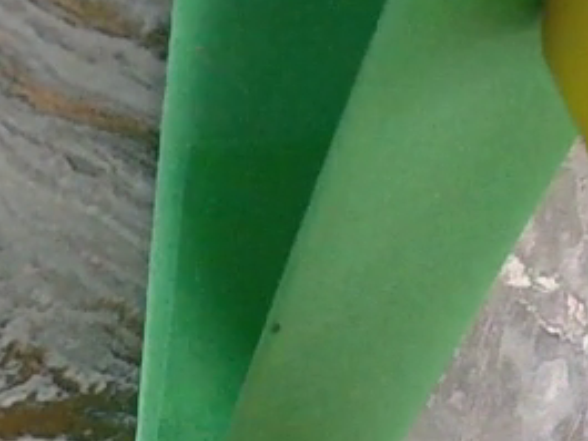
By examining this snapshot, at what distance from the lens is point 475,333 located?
0.342ft

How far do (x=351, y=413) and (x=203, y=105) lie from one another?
0.108ft

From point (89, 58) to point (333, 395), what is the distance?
0.04 metres

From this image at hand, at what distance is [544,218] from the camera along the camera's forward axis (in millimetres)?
106

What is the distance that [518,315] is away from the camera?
10.9 centimetres

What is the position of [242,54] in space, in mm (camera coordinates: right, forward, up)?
(-4, 66, 12)

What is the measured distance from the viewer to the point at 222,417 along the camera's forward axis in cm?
7.3

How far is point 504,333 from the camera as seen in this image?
0.11 meters

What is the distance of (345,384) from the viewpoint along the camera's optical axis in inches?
3.13

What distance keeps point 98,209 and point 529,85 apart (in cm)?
3.8

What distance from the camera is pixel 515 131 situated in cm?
7.8

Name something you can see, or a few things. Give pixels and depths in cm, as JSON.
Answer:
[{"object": "folded paper", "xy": [318, 224], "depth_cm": 7.1}]

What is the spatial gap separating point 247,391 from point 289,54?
0.03m

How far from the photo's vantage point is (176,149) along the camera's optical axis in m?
0.07

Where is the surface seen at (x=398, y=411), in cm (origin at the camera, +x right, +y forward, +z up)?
(1.1, 8.7, -1.9)
